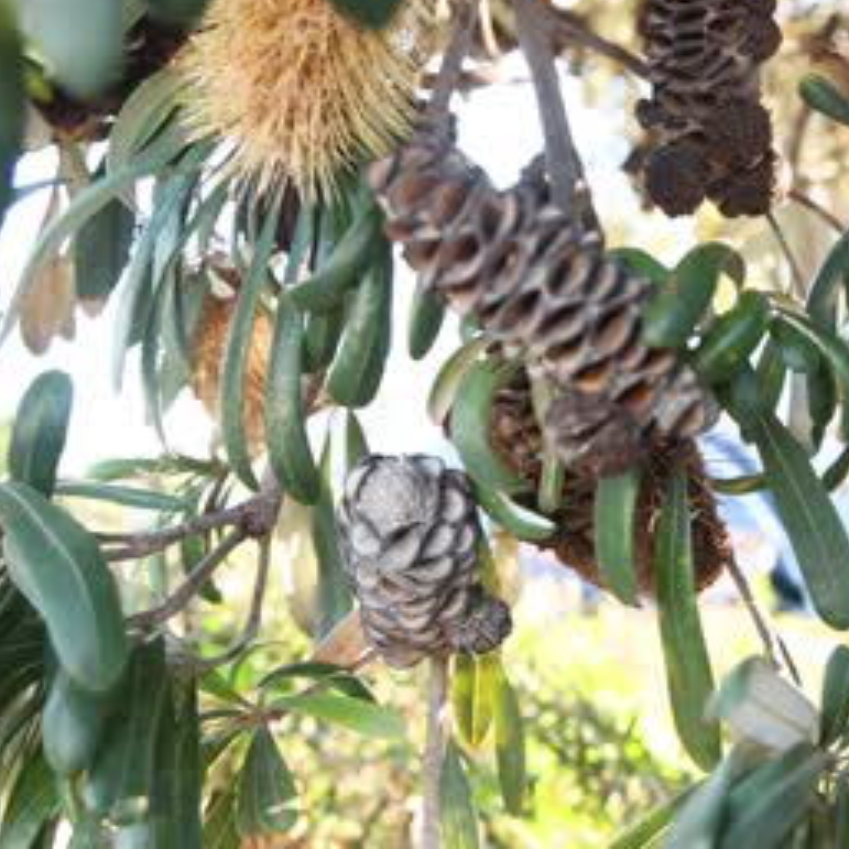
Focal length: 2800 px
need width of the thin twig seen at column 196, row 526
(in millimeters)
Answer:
6 millimetres.
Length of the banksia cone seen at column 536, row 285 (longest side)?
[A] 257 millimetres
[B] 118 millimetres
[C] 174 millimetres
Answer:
B
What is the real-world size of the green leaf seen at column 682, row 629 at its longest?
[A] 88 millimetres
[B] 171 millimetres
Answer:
A
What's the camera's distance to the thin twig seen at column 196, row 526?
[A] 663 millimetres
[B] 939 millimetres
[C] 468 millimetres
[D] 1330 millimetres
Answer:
B
